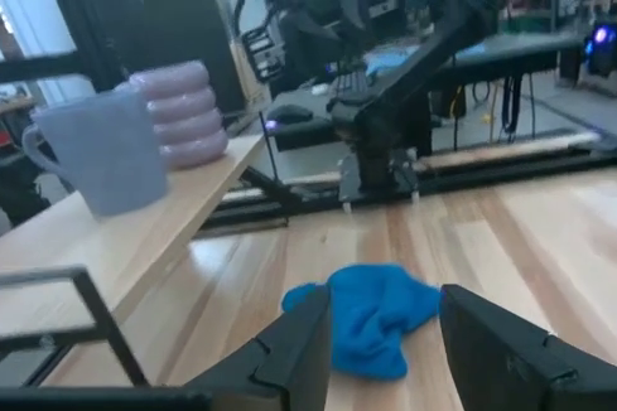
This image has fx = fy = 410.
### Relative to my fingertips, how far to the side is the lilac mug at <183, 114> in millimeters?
left: 190 mm

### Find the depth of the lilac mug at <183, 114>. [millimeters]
445 mm

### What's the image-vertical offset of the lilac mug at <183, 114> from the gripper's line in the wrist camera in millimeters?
up: 17 mm

